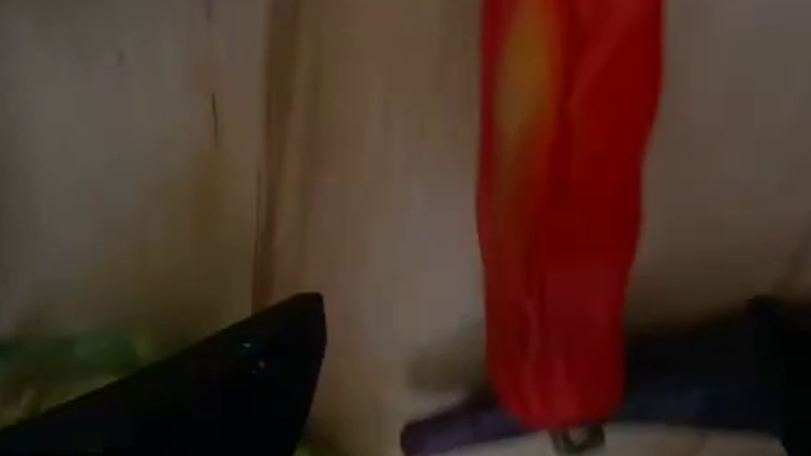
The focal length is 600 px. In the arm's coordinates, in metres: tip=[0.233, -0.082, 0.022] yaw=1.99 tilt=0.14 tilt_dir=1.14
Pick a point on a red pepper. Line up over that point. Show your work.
Red pepper: pixel (569, 163)
Going straight down, the gripper lands at: (539, 300)
Error right in the image ≈ 0.004 m
Error up in the image ≈ 0.029 m
Image right, in the arm's axes = (cos(yaw), sin(yaw)) = (cos(1.99), sin(1.99)) = (-0.407, 0.913)
Image up, in the arm's axes = (-sin(yaw), cos(yaw)) = (-0.913, -0.407)
Move = error right · image right + error up · image up = 0.004 · (-0.407, 0.913) + 0.029 · (-0.913, -0.407) = (-0.028, -0.008) m
Target = tip + move = (0.233, -0.082) + (-0.028, -0.008) = (0.205, -0.090) m
Length of the move = √((-0.028)² + (-0.008)²) = 0.029 m
Lined up before moving (within 0.02 m)? 0.029 ≥ 0.02, so no
